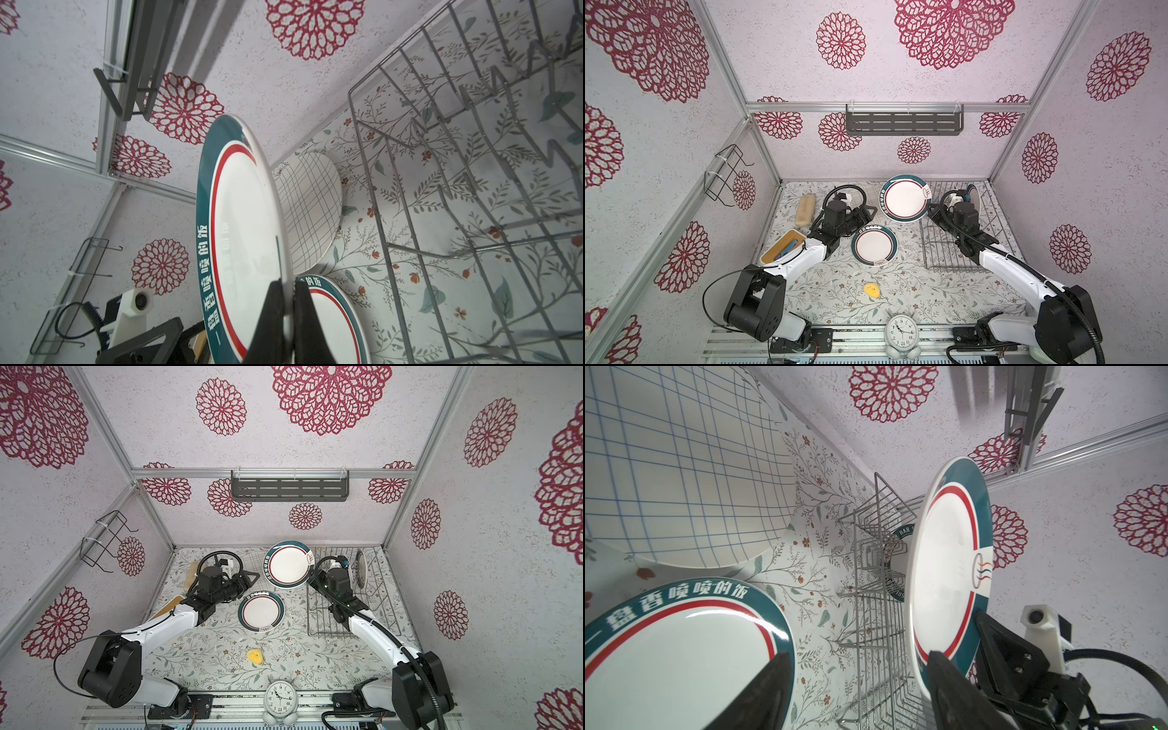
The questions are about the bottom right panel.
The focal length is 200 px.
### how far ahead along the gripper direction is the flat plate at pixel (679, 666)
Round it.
5 centimetres.

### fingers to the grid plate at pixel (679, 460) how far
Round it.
25 centimetres.

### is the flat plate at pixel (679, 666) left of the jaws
Yes.

